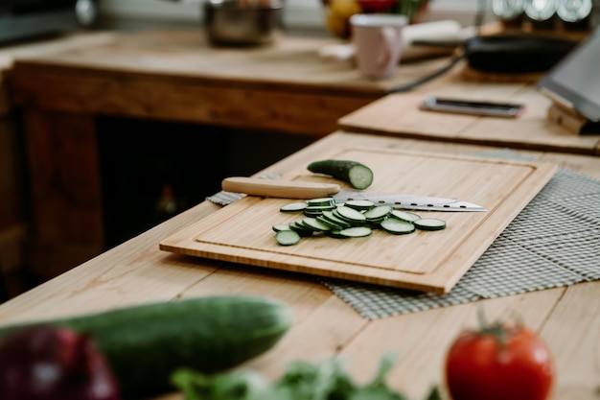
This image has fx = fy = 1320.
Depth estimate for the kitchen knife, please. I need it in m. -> About 1.46 metres
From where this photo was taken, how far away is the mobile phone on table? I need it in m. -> About 1.92 metres
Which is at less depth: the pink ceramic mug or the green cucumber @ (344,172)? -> The green cucumber
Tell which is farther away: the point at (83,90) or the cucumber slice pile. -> The point at (83,90)
